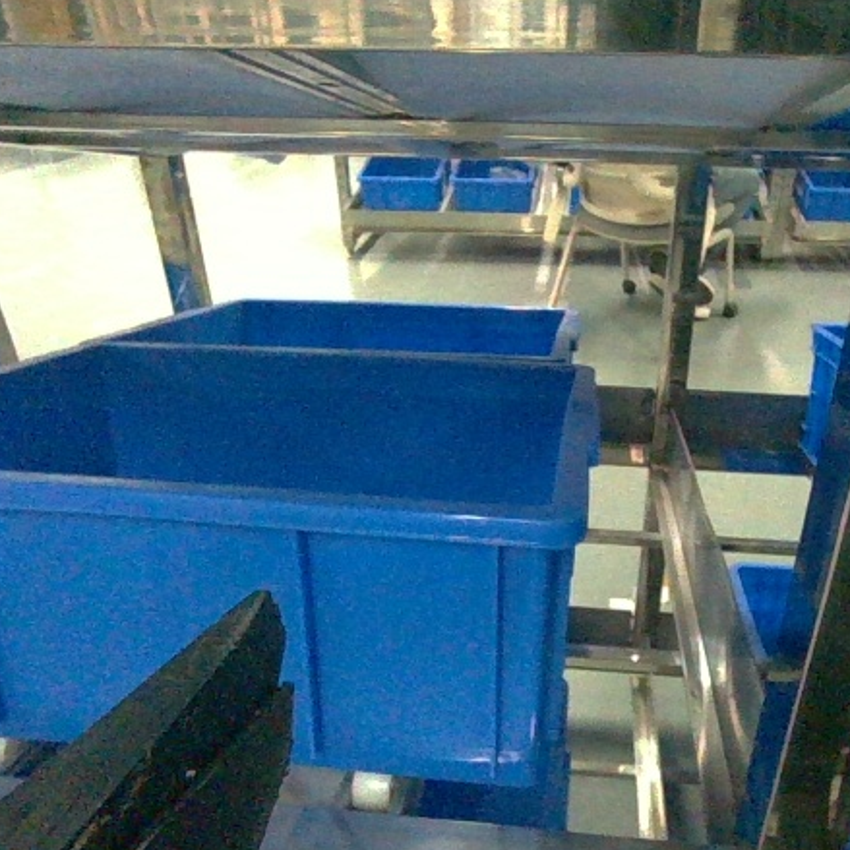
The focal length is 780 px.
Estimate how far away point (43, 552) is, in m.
0.40
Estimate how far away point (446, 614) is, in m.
0.39
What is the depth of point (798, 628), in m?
0.30
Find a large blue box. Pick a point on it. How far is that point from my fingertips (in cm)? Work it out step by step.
Where the fingertips would meet: at (608, 619), depth ≈ 10.0 cm
Large blue box: at (258, 324), depth ≈ 105.4 cm
Forward = object depth - fingertip depth = 105.4 - 10.0 = 95.4 cm
Right of the fingertips ≈ -38.8 cm
Down from the fingertips ≈ -18.3 cm
Distance = √(forward² + right² + down²) = √(95.4² + (-38.8)² + (-18.3)²) = 104.6 cm
